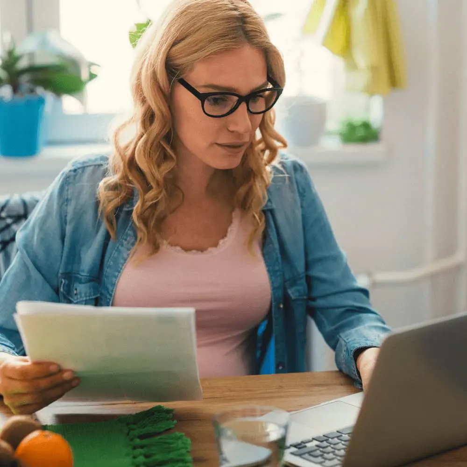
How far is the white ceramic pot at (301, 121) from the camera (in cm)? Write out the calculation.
Opposite edges: (301, 95), (301, 147)
Real span ~ 12.8 cm
Span in the image = 147 - 95 = 52 px
Focal length ~ 1140 px
Depth = focal length * real span / span in the image = 1140 * 12.8 / 52 = 280.6 cm
